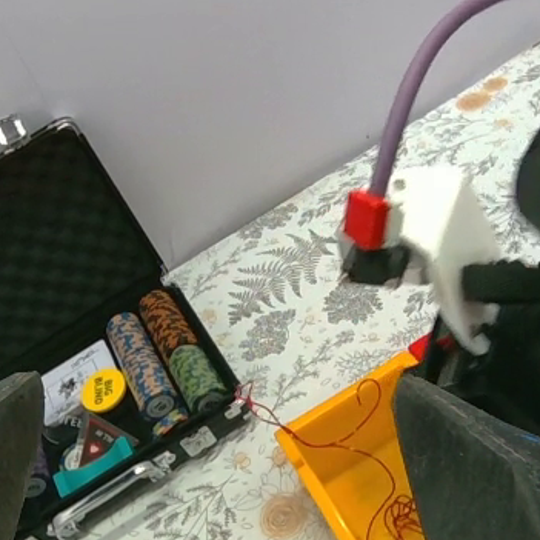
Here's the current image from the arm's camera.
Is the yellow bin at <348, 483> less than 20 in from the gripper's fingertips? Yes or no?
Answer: yes
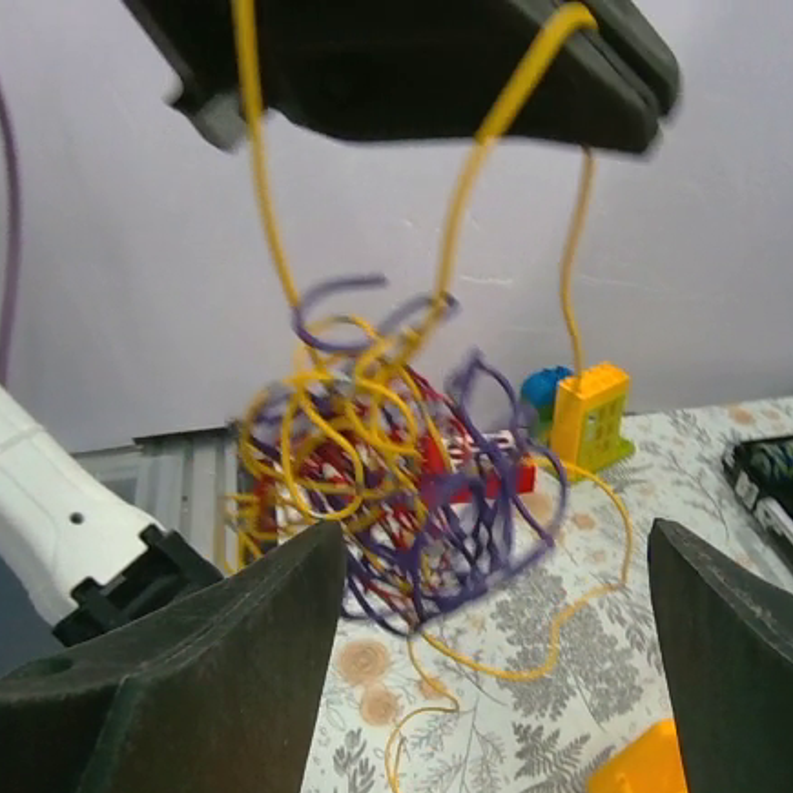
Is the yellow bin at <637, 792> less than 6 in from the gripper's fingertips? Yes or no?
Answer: no
